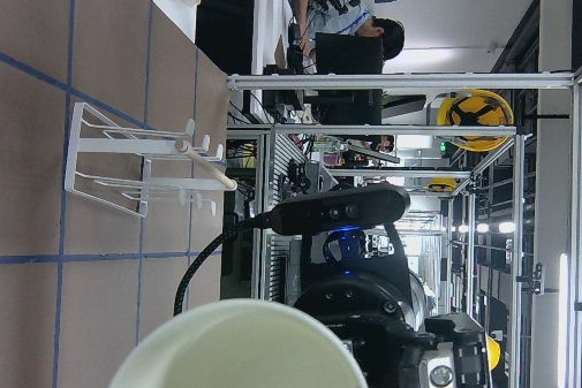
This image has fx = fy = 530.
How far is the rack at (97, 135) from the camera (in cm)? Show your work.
Real span ~ 25.3 cm
Edges: (68, 153), (227, 177)
Span in pixels = sqrt((227 - 68)**2 + (177 - 153)**2) = 161 px
Depth = focal length * real span / span in pixels = 530 * 25.3 / 161 = 83.3 cm
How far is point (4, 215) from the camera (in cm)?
63.3
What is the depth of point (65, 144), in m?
0.745
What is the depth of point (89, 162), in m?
0.808
